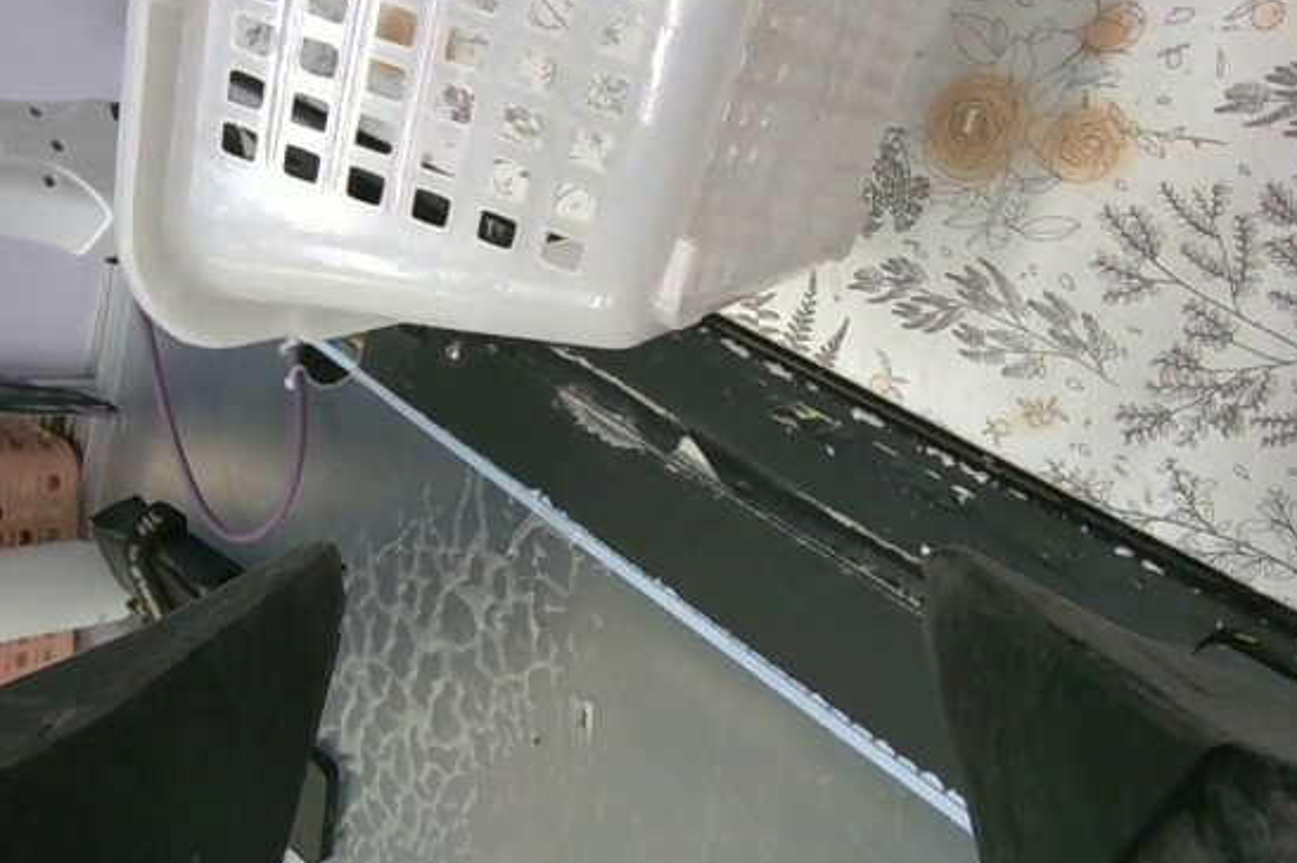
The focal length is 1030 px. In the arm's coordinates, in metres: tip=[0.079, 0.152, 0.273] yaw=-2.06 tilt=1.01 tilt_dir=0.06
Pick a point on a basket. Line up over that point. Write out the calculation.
Basket: at (518, 74)
Spot straight below the gripper: (1133, 444)
Error right in the image ~ -0.048 m
Error up in the image ~ 0.083 m
Image right, in the arm's axes = (cos(yaw), sin(yaw)) = (cos(-2.06), sin(-2.06)) = (-0.470, -0.883)
Image up, in the arm's axes = (-sin(yaw), cos(yaw)) = (0.883, -0.470)
Move = error right * image right + error up * image up = -0.048 * (-0.470, -0.883) + 0.083 * (0.883, -0.470) = (0.096, 0.003) m
New position = tip + move = (0.079, 0.152) + (0.096, 0.003) = (0.175, 0.155) m
Length of the move = sqrt(0.096**2 + 0.003**2) = 0.096 m
Lined up already (within 0.02 m)? 0.096 >= 0.02, so no
